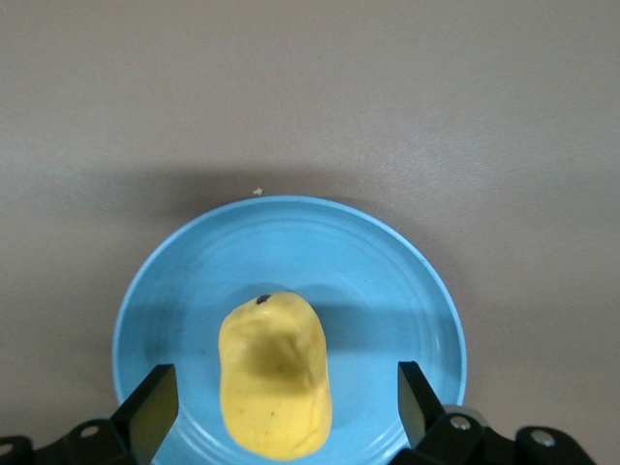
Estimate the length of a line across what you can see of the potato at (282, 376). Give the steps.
True size ≈ 5.5 cm
Endpoints: (220, 383), (328, 372)
Size in pixels = √((328 − 220)² + (383 − 372)²) = 109 px
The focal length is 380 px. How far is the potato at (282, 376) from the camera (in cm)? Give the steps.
Depth = focal length × true size ÷ size in pixels = 380 × 5.5 ÷ 109 = 19.2 cm
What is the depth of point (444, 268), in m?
0.22
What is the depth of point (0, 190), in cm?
22.3
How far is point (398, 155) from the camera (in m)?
0.21
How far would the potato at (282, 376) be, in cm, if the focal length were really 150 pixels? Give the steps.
Depth = focal length × true size ÷ size in pixels = 150 × 5.5 ÷ 109 = 7.6 cm
